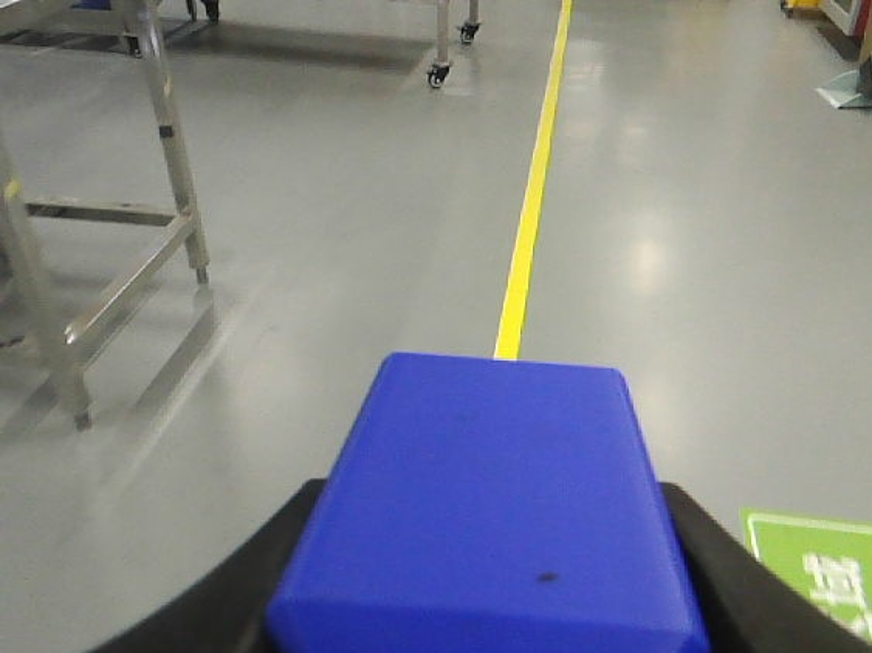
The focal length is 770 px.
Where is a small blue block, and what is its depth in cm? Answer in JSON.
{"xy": [487, 588], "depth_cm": 8.5}
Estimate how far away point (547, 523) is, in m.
0.097
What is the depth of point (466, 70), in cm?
358.6
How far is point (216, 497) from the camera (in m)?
1.416
